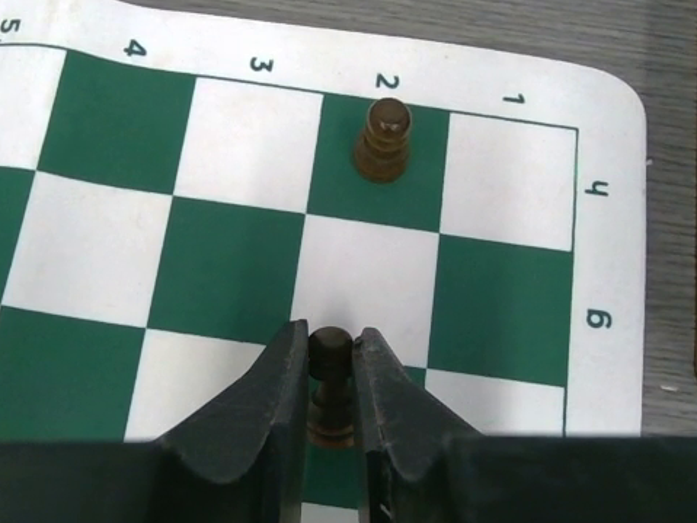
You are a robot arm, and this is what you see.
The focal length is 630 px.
Side to side, the width of the dark brown pawn seen at <380, 153> is about 1.2 centimetres.
Looking through the camera, the board is about 17.2 centimetres away.
A straight line from the dark brown pawn seen at <380, 153> to the board seen at <54, 198> would be 9.0 centimetres long.
